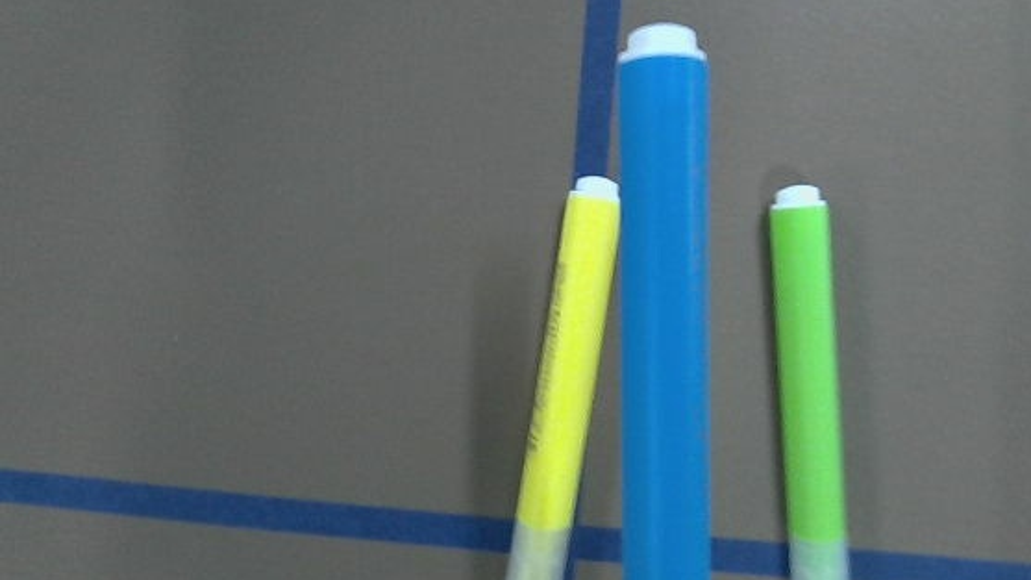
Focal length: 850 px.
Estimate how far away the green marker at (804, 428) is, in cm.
25.1
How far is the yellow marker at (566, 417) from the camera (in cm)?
23.4
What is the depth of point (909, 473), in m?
0.264
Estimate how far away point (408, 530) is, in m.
0.267
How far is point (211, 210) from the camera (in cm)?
27.0
